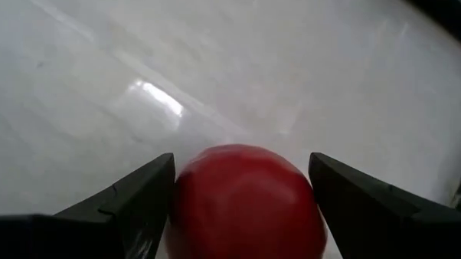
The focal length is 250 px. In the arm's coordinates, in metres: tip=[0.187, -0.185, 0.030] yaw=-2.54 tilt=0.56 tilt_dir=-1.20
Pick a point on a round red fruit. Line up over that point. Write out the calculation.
Round red fruit: pixel (243, 205)
Spot straight below the gripper: (244, 165)
Error right in the picture ≈ -0.005 m
Error up in the picture ≈ -0.014 m
Picture right, in the arm's axes = (cos(yaw), sin(yaw)) = (cos(-2.54), sin(-2.54)) = (-0.824, -0.566)
Picture up, in the arm's axes = (-sin(yaw), cos(yaw)) = (0.566, -0.824)
Move = error right × picture right + error up × picture up = -0.005 × (-0.824, -0.566) + (-0.014) × (0.566, -0.824) = (-0.004, 0.014) m
Target = tip + move = (0.187, -0.185) + (-0.004, 0.014) = (0.183, -0.171) m
Length of the move = √((-0.004)² + 0.014²) = 0.015 m
Lined up before moving (within 0.02 m)? 0.015 < 0.02, so yes
